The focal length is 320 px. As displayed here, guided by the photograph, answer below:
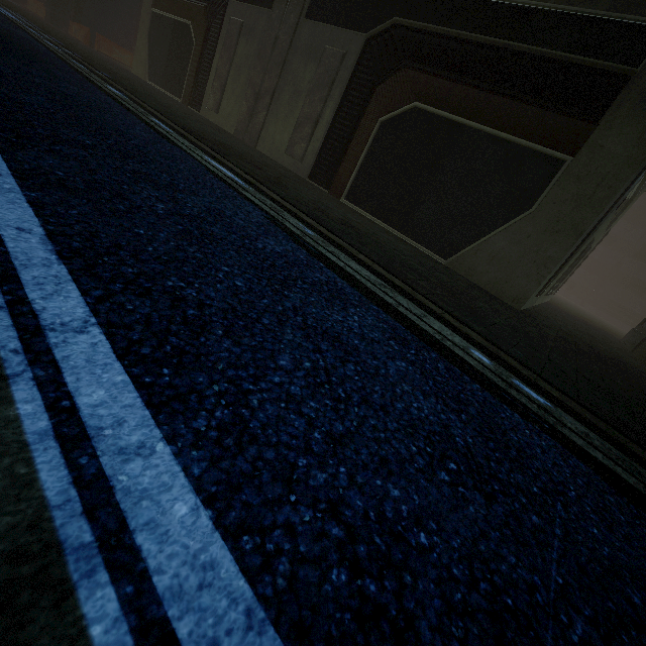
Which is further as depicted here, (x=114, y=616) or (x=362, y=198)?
(x=362, y=198)

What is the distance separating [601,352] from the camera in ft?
26.9

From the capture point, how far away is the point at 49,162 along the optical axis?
2545mm

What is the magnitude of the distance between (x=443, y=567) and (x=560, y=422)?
2.41 m

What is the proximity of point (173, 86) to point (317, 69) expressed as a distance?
32.3 ft

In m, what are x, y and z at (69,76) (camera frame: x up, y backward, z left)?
(5.20, -6.80, 5.35)

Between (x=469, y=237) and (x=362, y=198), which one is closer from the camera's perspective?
(x=469, y=237)

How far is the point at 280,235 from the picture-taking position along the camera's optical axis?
3.82 meters

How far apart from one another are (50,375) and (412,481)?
1.43m

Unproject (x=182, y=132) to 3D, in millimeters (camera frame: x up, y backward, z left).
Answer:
(4280, -7266, 3167)

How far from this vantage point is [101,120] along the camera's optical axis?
4.64 m

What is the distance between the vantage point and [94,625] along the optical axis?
2.17 ft

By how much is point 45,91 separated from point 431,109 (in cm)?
835

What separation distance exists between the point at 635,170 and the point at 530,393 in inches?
255

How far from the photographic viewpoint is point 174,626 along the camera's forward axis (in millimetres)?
711

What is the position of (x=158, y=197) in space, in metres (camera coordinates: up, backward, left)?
(1.17, -3.01, 1.53)

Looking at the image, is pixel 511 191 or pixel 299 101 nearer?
pixel 511 191

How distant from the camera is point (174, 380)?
1.29 m

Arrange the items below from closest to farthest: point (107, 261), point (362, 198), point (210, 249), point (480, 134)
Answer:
1. point (107, 261)
2. point (210, 249)
3. point (480, 134)
4. point (362, 198)

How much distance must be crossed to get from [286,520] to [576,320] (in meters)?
17.4

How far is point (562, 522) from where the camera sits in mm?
1661

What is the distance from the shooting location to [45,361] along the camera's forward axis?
110cm

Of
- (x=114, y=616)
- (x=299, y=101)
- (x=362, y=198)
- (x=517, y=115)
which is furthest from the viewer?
(x=299, y=101)
